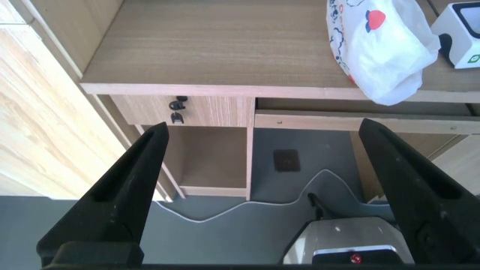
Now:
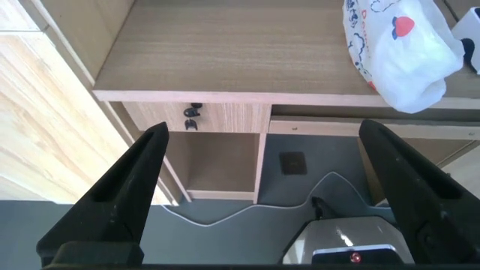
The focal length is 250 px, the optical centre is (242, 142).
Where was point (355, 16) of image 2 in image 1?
[335, 12]
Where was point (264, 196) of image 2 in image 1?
[257, 193]
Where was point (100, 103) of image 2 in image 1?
[88, 96]
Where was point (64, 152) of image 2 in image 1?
[56, 146]
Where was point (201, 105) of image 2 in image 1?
[186, 98]
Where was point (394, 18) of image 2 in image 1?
[367, 11]
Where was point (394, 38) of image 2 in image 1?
[368, 31]
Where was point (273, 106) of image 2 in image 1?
[256, 99]
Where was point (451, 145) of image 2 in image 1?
[437, 141]
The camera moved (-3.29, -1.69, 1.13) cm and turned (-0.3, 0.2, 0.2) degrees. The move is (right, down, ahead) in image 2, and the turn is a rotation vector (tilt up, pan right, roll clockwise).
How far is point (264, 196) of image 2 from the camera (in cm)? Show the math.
In image 1: (257, 193)
Lens distortion: small
With the camera's turn undone = (257, 193) rotated by (0.3, -0.2, -0.2) degrees = (256, 192)
Shift in x = 256 - 264 = -8 px, too small to triangulate
Estimated depth ~ 105.2 cm
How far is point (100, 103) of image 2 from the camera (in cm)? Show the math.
In image 1: (88, 96)
Lens distortion: small
With the camera's turn undone = (88, 96) rotated by (0.3, -0.2, -0.2) degrees = (86, 95)
Shift in x = 86 - 100 = -14 px
Pixels from centre = 86 - 242 = -156 px
Depth = (focal length * move right - pixels from centre * move ahead) / shift = (250 * (-3.29) - (-156) * 1.13) / (-14) = (-822.5 - (-176.28)) / (-14) = -646.22 / (-14) = 46.2 cm
